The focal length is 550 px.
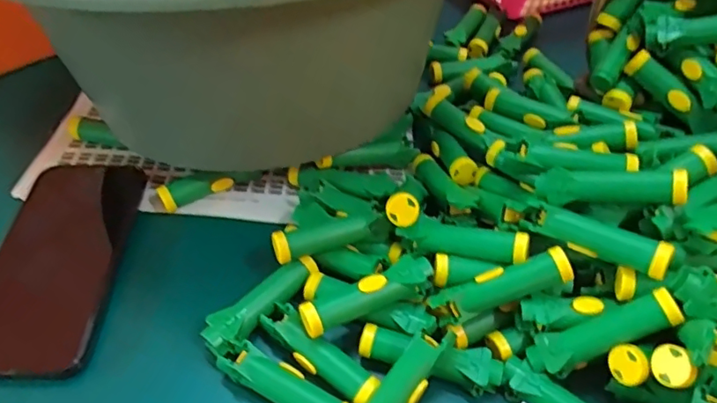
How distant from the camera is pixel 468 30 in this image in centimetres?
54.7

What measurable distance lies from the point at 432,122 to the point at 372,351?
0.662 ft

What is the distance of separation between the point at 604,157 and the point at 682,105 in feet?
0.31

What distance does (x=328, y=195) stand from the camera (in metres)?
0.39

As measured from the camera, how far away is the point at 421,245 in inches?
13.53

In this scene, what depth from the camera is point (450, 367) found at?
0.30m

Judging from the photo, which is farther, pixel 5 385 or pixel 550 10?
pixel 550 10

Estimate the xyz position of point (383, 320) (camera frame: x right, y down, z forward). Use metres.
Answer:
(0.015, 0.071, 0.325)

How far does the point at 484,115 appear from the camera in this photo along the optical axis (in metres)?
0.43

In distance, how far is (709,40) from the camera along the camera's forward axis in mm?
381

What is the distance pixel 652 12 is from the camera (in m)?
0.39

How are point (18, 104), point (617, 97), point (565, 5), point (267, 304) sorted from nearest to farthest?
point (267, 304), point (617, 97), point (18, 104), point (565, 5)

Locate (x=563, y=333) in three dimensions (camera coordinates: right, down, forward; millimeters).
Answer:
(115, 74, 307)

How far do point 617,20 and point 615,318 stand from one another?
0.24 m

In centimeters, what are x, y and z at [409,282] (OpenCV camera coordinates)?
(3.0, 4.8, 32.4)

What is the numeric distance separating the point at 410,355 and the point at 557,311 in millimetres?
87

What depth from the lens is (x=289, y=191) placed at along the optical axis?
418 mm

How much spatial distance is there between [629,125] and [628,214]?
0.07 m

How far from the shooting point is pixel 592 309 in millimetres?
310

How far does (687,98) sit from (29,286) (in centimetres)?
53.5

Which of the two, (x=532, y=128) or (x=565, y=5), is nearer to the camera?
(x=532, y=128)

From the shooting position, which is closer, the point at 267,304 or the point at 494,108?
the point at 267,304

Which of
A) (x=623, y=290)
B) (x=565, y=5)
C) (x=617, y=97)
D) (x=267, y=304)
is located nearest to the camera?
(x=623, y=290)
